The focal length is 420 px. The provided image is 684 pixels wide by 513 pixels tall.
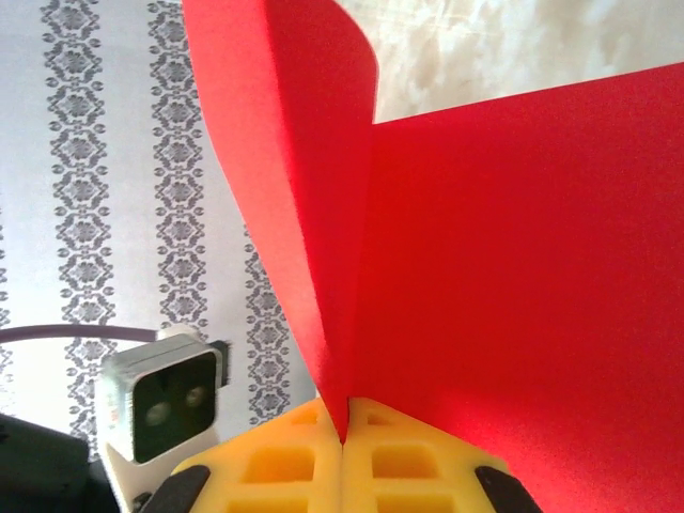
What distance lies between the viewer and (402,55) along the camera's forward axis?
13.98 inches

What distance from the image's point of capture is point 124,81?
23.73 inches

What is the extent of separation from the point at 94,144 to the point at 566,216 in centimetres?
63.9

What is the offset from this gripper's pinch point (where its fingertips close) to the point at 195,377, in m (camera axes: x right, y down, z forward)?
(-0.065, 0.015, 0.089)

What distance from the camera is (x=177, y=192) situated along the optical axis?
642 mm

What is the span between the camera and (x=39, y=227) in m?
0.586

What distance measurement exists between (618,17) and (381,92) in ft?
0.822

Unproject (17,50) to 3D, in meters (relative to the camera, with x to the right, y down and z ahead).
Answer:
(-0.435, -0.282, 0.558)

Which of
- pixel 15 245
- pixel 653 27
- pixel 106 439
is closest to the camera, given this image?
pixel 653 27

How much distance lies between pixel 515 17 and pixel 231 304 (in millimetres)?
571

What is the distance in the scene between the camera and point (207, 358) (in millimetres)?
185

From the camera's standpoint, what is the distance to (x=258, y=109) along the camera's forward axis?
74 mm

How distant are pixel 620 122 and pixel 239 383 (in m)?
0.661

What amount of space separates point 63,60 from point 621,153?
2.261 ft

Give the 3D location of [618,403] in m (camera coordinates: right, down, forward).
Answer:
(0.098, 0.050, 0.147)

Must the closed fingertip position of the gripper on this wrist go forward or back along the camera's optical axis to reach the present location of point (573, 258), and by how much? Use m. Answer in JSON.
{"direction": "forward", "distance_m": 0.068}

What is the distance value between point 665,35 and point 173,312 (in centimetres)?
65.3

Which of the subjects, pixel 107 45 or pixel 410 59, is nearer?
pixel 410 59

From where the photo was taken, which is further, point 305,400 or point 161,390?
point 305,400

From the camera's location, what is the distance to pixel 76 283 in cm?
60.8

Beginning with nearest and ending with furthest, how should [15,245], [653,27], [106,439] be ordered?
[653,27] → [106,439] → [15,245]

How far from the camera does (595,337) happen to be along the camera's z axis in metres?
0.153

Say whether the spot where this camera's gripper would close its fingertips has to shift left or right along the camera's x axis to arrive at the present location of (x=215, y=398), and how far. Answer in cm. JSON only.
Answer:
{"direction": "left", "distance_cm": 5.9}

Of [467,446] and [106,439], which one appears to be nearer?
[467,446]

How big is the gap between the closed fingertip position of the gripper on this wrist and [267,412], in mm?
677

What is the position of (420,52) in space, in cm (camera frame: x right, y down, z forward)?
(6.1, -16.3, 32.7)

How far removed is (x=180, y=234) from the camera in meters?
0.649
